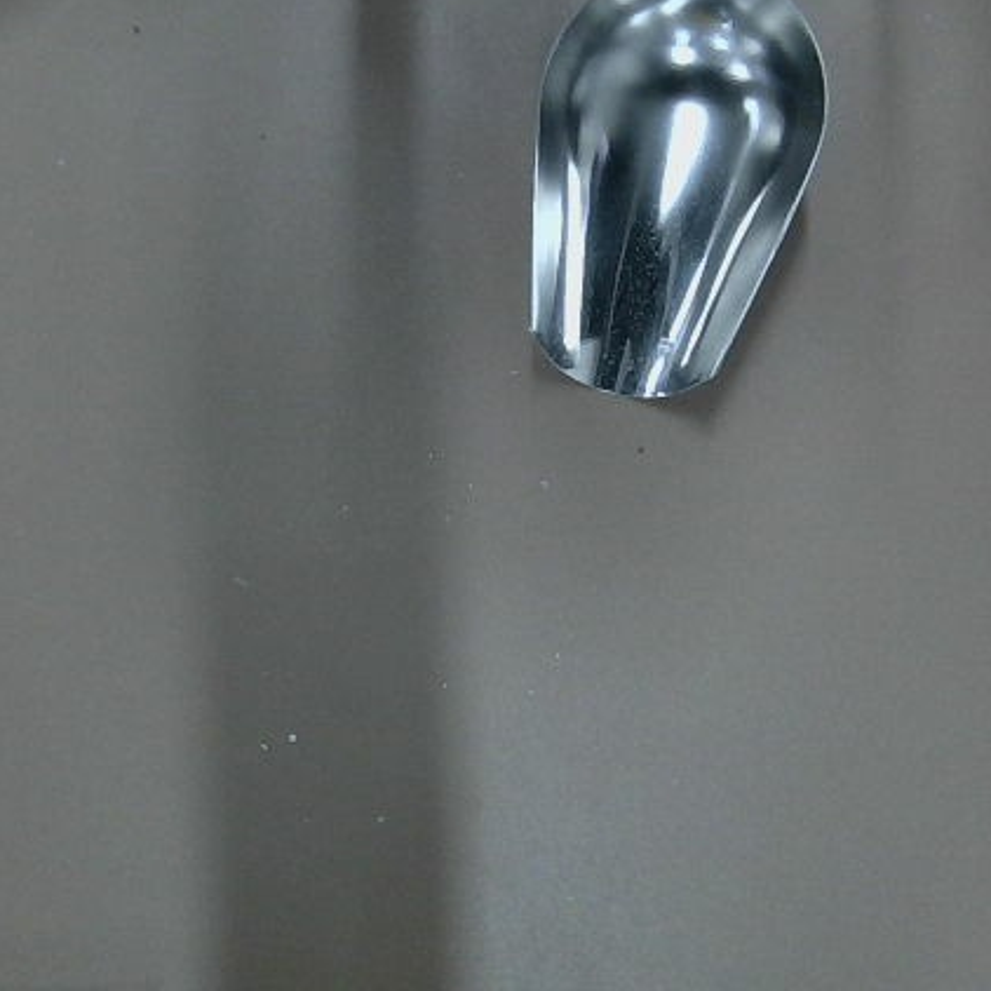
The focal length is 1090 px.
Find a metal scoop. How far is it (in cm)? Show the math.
Pixel: (679, 132)
Opposite edges: (542, 116), (818, 141)
Size in the image = sqrt((818 - 542)^2 + (141 - 116)^2) = 277 px
Actual size: about 9.5 cm
Distance from the camera = focal length * actual size / size in the image = 1090 * 9.5 / 277 = 37.4 cm
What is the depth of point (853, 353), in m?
0.40
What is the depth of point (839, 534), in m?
0.40
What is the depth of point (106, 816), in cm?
40.2
